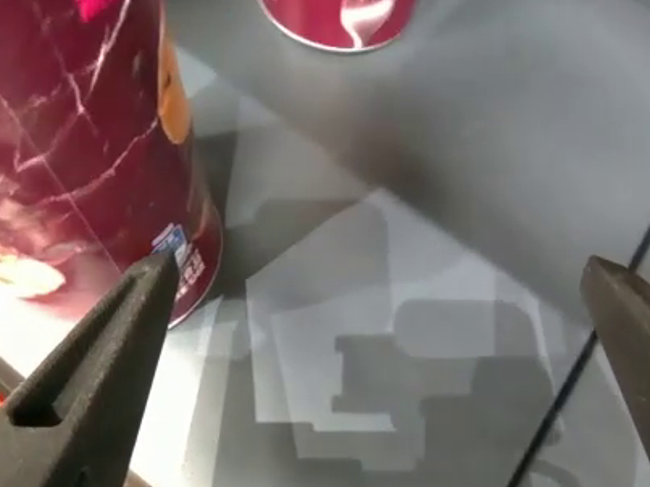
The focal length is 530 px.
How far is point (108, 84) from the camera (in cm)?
8.4
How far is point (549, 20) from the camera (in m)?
0.246
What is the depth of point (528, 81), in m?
0.233
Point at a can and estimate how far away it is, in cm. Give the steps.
Pixel: (336, 21)
Endpoints: (275, 23), (405, 23)
Apparent span = 405 − 275 = 130 px
Real span ≈ 5.5 cm
Depth = focal length × real span ÷ apparent span = 530 × 5.5 ÷ 130 = 22.4 cm
